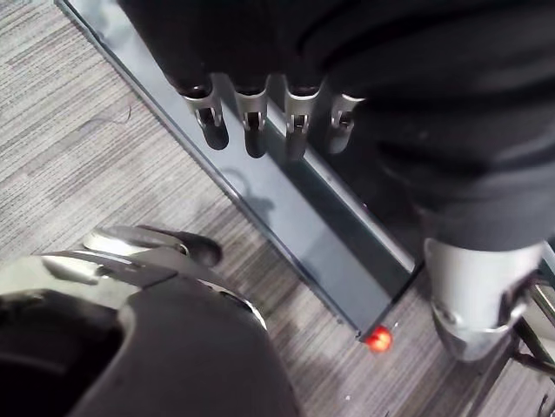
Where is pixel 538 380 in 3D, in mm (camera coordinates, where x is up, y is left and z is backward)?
(-505, -766, -721)

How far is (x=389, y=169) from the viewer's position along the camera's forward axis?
74 mm

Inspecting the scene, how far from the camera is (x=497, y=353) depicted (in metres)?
0.69

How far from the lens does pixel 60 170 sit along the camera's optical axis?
0.53m

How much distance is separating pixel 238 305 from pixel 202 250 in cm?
39.4

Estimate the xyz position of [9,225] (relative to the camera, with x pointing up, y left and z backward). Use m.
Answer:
(-0.031, 0.494, -0.498)

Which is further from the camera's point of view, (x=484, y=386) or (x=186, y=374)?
(x=484, y=386)

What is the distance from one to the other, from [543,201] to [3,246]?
71.4cm

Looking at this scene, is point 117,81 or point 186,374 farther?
point 117,81

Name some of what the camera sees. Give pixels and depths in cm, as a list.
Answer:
- floor [96, 175]: 53.8 cm

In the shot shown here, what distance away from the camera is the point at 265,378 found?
0.405 feet

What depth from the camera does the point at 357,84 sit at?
2.44 inches

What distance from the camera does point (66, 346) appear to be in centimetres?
10.0

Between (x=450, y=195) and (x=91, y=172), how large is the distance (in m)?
0.63

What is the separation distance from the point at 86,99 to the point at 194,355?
2.042ft

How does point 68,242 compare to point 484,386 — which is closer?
point 68,242

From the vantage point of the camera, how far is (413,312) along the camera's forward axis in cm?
64.3

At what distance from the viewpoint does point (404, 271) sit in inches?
19.52
